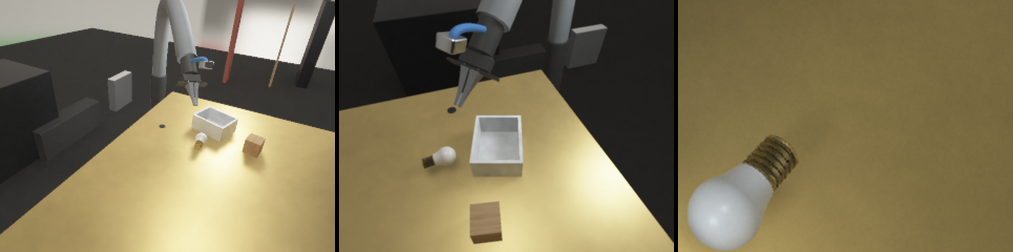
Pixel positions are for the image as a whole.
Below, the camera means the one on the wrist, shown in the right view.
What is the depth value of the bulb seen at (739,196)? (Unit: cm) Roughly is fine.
About 21 cm.
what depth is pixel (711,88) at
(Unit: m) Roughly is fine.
The camera is 0.28 m from pixel (711,88).
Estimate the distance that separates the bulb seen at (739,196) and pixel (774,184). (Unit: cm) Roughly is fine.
Around 3 cm, point to point.
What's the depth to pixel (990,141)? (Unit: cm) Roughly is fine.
About 34 cm.
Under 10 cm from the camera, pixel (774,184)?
no
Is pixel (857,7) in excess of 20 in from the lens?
no
